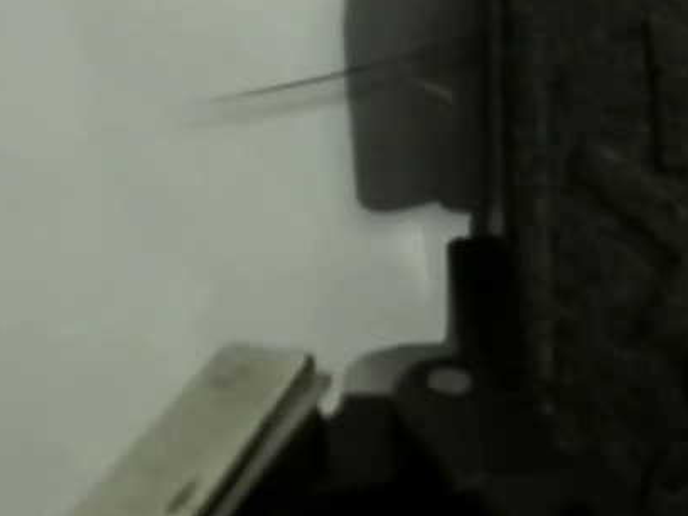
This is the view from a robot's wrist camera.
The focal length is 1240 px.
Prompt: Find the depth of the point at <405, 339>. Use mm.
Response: 207 millimeters.

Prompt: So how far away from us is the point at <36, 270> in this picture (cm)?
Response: 20.7 centimeters.

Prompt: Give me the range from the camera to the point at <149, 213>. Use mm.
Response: 205 millimeters.

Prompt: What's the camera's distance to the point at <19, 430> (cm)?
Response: 21.1 centimeters.

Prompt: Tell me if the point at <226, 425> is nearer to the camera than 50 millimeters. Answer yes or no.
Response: No.

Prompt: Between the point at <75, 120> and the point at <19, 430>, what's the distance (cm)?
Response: 5.2 centimeters.

